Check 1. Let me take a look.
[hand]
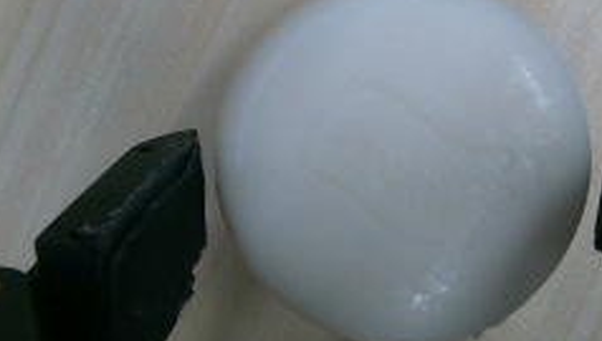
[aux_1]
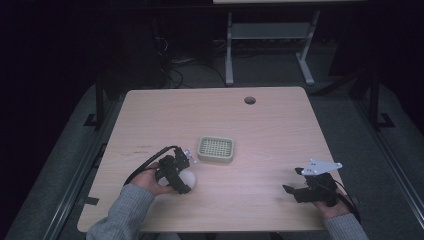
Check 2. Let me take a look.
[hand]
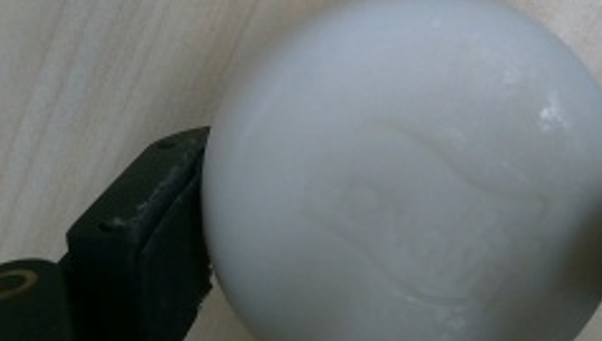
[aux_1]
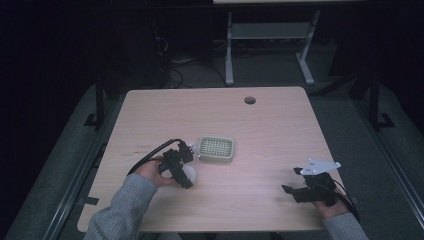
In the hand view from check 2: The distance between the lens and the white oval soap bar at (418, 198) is 0.07 m.
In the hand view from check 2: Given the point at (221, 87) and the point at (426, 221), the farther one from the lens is the point at (221, 87).
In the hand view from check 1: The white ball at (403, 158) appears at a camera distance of 0.09 m.
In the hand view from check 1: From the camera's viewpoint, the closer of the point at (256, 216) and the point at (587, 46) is the point at (256, 216).
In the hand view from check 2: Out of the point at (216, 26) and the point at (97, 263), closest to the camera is the point at (97, 263).
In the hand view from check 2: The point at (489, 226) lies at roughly 0.07 m from the camera.
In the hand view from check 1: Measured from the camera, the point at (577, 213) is 0.09 m away.
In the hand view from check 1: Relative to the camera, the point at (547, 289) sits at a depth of 0.12 m.
